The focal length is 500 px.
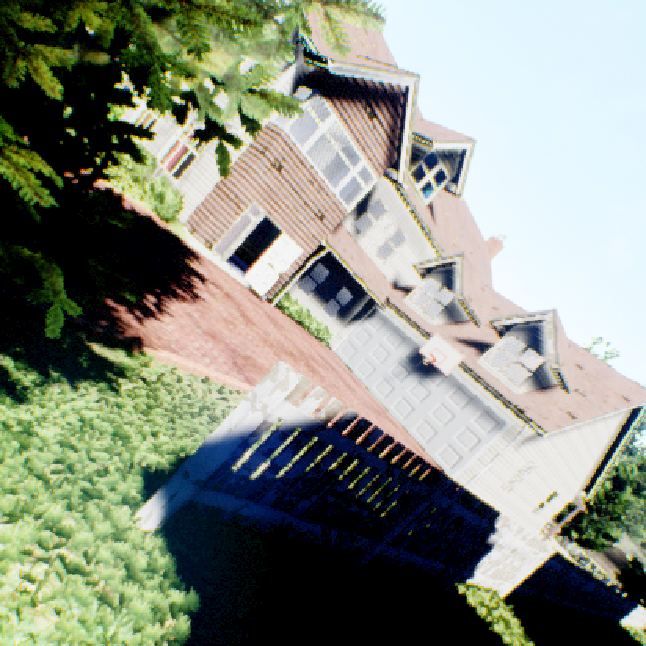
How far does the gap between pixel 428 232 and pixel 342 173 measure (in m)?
6.02

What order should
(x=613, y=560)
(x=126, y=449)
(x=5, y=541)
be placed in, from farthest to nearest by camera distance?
(x=613, y=560), (x=126, y=449), (x=5, y=541)

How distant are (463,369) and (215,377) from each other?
1349 centimetres

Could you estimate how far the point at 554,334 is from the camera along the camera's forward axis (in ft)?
60.0

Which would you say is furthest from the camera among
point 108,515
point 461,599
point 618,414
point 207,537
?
point 618,414

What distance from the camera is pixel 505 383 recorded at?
19.0 meters

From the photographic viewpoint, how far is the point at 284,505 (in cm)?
380

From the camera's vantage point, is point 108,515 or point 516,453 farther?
point 516,453

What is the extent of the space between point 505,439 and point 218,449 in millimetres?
16722

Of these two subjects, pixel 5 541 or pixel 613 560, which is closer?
pixel 5 541

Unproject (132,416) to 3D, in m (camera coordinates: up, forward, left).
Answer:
(-1.08, 5.60, 2.18)

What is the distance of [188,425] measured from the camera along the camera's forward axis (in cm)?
620

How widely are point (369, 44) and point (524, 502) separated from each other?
66.4ft

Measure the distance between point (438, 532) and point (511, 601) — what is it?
4785 millimetres

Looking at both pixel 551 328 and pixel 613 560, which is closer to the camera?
pixel 551 328

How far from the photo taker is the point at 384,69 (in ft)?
57.0

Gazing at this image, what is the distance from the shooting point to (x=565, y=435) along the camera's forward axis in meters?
19.2

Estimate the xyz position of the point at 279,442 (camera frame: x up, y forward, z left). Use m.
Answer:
(-0.84, 3.37, 0.30)

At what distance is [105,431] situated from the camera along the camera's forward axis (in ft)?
13.2

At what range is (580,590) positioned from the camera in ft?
42.8

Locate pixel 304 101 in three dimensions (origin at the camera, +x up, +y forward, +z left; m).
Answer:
(6.92, 17.19, 0.59)

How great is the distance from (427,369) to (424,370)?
0.15 metres

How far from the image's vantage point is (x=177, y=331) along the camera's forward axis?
29.3 feet
